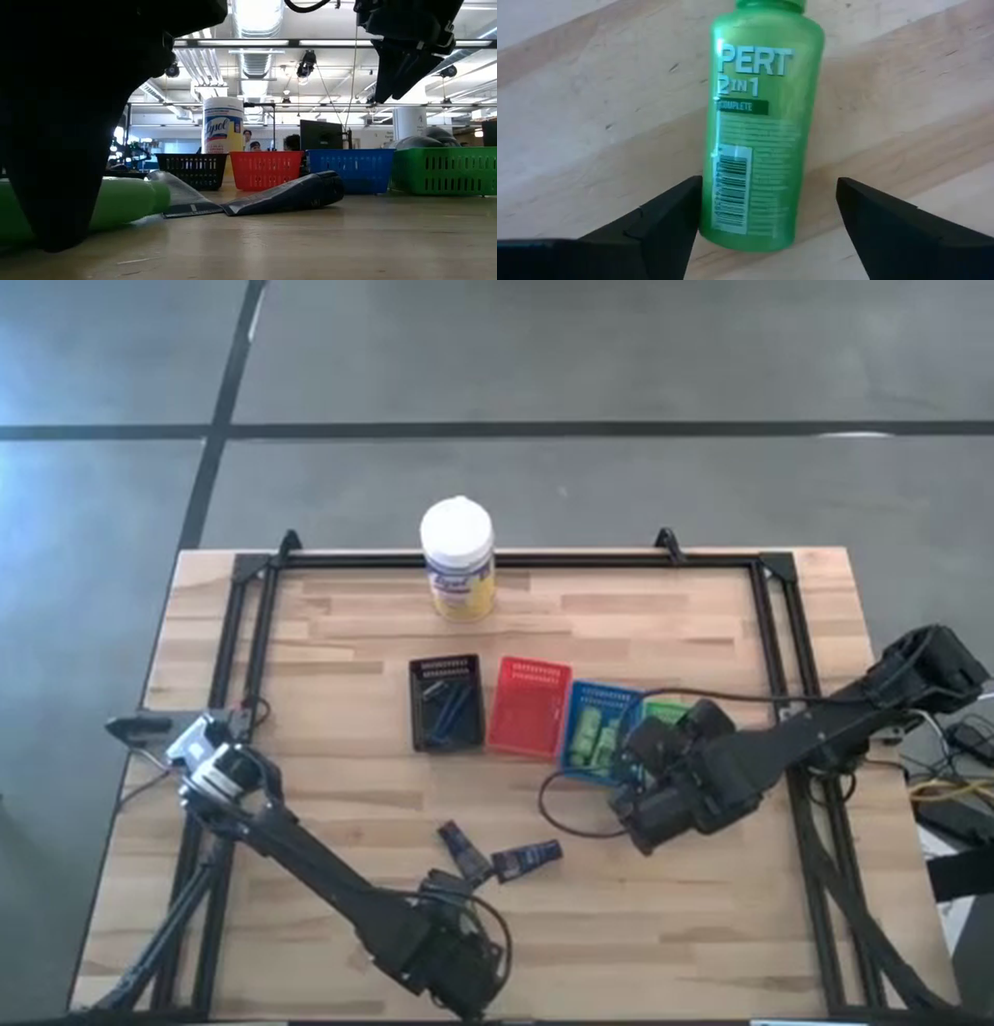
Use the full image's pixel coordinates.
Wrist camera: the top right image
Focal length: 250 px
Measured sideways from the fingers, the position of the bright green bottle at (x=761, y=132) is 0.6 cm to the left.
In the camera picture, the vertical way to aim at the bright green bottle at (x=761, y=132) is up.
